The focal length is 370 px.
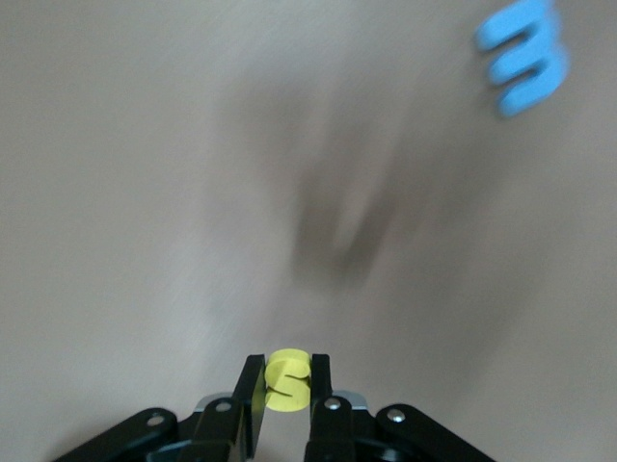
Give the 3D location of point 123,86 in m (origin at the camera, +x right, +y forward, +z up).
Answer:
(-0.077, 0.151, 0.061)

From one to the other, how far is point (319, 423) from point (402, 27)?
141mm

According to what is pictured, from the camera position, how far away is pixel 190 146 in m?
0.16

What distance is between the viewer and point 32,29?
144mm

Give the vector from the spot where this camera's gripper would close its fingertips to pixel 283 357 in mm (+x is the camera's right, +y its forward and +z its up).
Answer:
(-1, -16, 14)

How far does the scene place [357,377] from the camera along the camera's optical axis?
0.682ft

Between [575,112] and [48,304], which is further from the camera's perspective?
[48,304]

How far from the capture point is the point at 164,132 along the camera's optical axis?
0.520 feet

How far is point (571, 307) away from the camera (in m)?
0.19

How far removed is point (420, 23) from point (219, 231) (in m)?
0.12

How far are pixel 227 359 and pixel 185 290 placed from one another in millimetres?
47

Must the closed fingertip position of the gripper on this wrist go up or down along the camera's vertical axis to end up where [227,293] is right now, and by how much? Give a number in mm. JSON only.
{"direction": "up", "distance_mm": 33}

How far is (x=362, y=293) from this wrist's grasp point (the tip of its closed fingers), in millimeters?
54

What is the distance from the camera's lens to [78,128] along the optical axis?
0.16 metres

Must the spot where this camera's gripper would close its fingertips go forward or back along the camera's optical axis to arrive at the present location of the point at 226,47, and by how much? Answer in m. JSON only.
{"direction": "back", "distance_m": 0.019}

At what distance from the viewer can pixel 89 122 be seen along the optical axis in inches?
6.20

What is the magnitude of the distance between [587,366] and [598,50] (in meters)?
0.16

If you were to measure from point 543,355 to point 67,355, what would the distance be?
262 mm

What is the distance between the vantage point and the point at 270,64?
14.7cm

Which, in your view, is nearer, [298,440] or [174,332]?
[174,332]

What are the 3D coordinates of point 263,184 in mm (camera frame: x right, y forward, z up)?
(-21, 166, 23)

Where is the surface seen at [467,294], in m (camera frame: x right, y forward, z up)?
(0.077, 0.185, -0.029)

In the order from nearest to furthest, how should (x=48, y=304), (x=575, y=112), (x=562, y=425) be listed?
(x=575, y=112), (x=48, y=304), (x=562, y=425)

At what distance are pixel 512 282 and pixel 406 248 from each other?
0.06 meters

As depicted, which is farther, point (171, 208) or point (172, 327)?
point (172, 327)

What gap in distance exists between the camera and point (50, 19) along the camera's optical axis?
14.3 cm

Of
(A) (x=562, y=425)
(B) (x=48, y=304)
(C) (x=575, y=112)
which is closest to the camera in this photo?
(C) (x=575, y=112)
